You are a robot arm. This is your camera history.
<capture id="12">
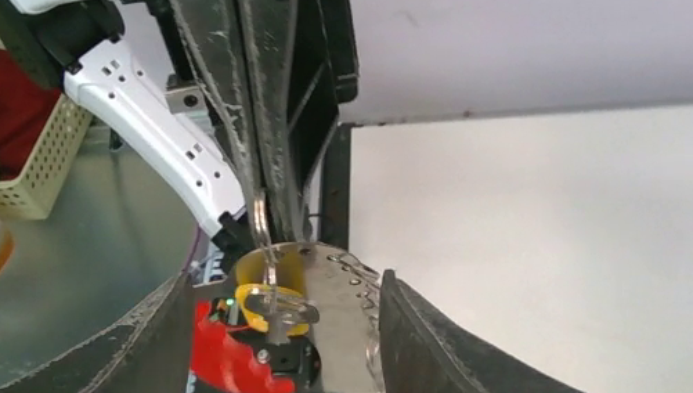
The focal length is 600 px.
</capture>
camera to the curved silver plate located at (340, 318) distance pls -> 0.18 m
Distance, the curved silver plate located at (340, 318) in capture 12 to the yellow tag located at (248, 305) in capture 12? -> 0.03 m
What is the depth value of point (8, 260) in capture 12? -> 0.71 m
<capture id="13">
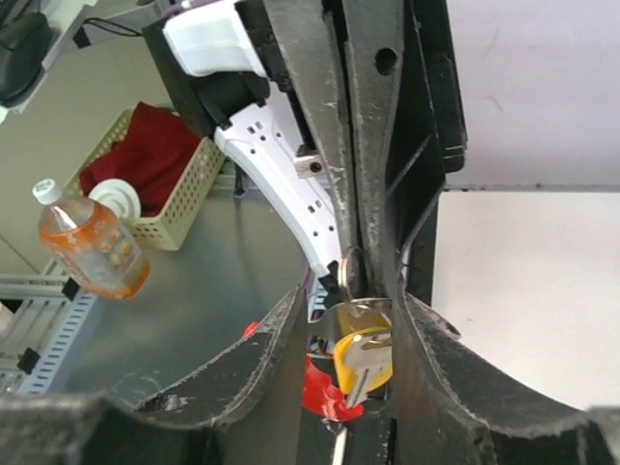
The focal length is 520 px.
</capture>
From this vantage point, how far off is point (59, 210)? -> 0.68 m
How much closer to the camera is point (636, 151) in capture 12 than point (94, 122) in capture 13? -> 0.43 m
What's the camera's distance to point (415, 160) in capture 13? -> 0.20 m
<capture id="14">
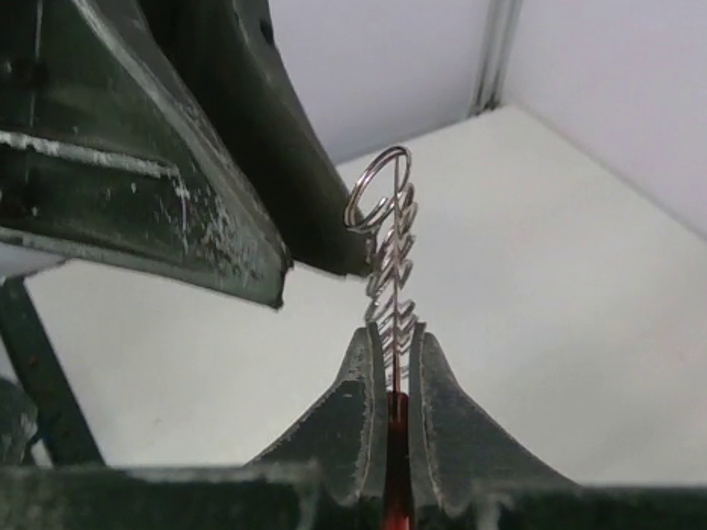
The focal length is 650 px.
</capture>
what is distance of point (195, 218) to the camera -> 0.15 m
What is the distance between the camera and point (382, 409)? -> 0.10 m
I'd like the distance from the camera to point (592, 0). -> 0.79 m
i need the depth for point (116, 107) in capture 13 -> 1.11 m
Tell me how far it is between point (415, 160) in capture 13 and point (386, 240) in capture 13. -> 0.04 m
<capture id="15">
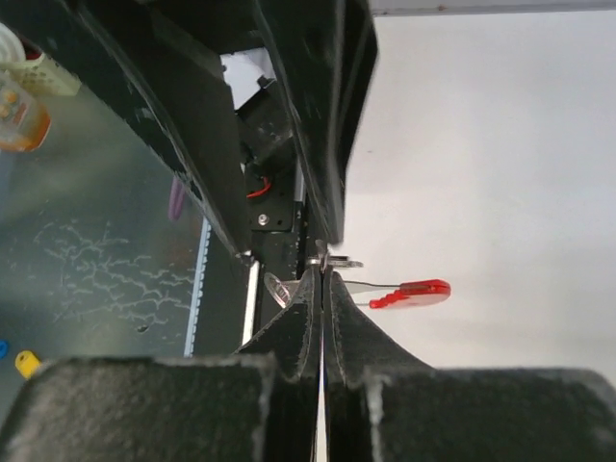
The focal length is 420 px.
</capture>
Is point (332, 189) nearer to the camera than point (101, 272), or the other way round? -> point (332, 189)
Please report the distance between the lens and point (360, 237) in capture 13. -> 0.17 m
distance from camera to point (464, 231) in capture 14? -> 0.77 m
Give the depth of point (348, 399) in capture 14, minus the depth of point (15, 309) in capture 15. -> -0.45 m
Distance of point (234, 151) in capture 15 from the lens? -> 0.16 m
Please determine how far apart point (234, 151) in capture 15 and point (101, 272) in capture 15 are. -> 0.46 m
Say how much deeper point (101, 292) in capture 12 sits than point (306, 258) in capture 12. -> 0.49 m
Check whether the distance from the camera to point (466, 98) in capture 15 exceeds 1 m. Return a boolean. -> false
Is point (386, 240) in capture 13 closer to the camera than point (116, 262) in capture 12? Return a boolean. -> true
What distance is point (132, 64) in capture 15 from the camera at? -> 0.11 m
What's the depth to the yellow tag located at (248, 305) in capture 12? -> 0.18 m
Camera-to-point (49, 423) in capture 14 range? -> 0.58 m
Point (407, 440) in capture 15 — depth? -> 0.03 m
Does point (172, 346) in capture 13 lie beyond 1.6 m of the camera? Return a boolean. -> false
